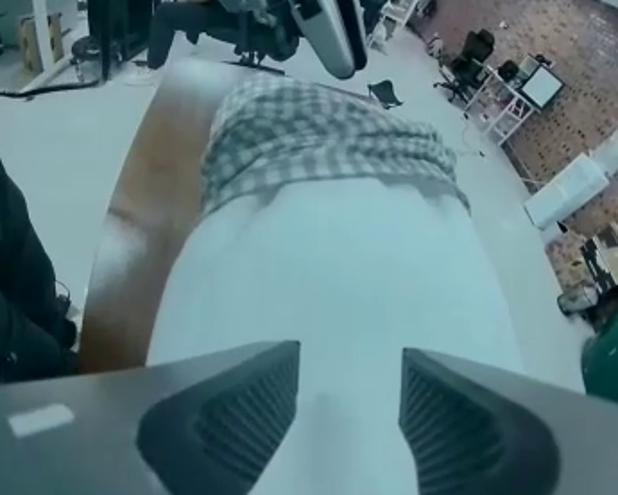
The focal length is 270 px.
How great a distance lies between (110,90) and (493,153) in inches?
150.42

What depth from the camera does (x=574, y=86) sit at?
1890 mm

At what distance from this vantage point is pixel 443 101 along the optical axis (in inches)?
119.39

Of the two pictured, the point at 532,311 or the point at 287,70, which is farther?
the point at 287,70

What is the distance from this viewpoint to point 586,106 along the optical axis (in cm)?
178.5

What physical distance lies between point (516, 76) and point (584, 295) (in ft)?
8.653

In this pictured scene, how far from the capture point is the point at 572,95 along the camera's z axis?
1929mm

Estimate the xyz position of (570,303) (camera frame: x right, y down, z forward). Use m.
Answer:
(2.053, 0.542, 1.591)

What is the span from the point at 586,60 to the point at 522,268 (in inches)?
108.64

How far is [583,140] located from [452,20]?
159.46 inches

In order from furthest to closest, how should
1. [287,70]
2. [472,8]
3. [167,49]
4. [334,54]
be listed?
[472,8]
[287,70]
[167,49]
[334,54]

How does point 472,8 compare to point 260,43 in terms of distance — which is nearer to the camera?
point 260,43

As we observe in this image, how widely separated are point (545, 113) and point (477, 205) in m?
1.948

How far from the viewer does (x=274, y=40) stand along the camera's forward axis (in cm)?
139.4

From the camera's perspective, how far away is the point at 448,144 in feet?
7.891

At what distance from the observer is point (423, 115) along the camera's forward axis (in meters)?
2.565

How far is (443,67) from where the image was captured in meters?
3.914

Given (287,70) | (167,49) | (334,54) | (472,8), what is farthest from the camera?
(472,8)

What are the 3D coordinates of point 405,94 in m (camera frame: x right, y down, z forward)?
(1.103, -1.789, 2.717)

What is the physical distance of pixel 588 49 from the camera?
63.67 inches

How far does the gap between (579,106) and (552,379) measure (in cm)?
290.2

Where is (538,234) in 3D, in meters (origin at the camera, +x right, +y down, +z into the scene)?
(2.243, -0.064, 2.113)

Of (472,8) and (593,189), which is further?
(472,8)
